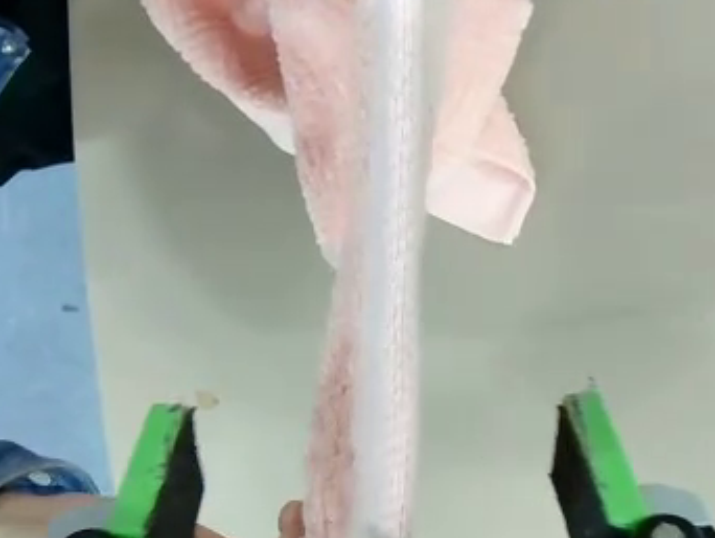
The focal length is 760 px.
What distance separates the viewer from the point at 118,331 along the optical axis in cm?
58.3

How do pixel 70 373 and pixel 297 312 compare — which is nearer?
pixel 297 312

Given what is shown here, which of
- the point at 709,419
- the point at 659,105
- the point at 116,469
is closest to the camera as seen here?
the point at 659,105

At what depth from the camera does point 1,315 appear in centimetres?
173.5

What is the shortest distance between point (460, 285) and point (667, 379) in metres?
0.157

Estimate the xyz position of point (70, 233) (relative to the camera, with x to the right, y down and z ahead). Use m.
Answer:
(-0.635, -0.072, 1.593)

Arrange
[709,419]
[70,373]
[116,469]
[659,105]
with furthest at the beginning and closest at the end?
[70,373]
[116,469]
[709,419]
[659,105]

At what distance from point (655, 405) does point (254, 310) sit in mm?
291

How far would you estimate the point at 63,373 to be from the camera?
173.5 cm

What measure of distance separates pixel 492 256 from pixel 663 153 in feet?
0.422

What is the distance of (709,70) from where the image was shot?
41.4 centimetres

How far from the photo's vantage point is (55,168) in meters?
1.551

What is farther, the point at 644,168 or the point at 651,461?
the point at 651,461

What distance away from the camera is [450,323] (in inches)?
20.06

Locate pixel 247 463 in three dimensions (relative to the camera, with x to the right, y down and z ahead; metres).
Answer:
(-0.088, 0.156, 0.590)

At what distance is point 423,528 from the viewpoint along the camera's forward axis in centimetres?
57.0

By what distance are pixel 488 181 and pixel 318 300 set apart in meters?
0.144

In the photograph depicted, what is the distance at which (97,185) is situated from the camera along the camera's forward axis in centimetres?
54.6

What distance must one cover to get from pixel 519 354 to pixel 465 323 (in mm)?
43

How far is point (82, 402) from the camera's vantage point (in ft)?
5.746

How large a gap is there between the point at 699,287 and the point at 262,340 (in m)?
0.307

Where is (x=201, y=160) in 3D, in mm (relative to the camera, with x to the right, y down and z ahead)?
(-109, -75, 517)
